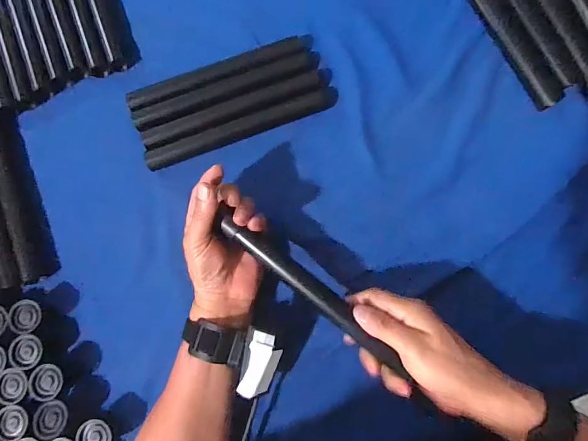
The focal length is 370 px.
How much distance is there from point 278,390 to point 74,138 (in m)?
0.39

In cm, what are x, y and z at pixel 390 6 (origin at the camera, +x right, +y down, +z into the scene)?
(12.1, -27.1, 47.2)

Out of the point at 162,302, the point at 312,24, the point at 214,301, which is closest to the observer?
the point at 214,301

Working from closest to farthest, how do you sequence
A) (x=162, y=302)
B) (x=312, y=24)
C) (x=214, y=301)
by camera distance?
(x=214, y=301)
(x=162, y=302)
(x=312, y=24)

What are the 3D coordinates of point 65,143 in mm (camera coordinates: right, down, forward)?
(-289, -98, 454)

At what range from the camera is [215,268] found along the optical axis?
0.35 metres

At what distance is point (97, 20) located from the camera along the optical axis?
47.1cm

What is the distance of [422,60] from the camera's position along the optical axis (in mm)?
451

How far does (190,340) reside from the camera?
35.5 cm

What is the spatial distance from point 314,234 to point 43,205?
334 mm

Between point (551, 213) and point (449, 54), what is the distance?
0.22 m

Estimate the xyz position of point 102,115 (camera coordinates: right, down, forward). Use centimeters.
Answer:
(-24.4, -13.3, 45.8)

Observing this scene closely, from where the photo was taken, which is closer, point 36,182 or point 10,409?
point 10,409

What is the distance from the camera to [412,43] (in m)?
0.46

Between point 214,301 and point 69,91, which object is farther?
point 69,91

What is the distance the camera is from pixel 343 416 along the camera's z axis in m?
0.43

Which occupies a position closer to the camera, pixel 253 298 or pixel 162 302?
pixel 253 298

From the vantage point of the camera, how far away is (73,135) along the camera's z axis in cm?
45.6

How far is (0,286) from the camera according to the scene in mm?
398

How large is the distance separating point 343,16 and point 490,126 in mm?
232

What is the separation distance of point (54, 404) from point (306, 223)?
0.32 meters

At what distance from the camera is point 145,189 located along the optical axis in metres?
0.44

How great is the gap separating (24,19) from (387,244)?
55.1 centimetres
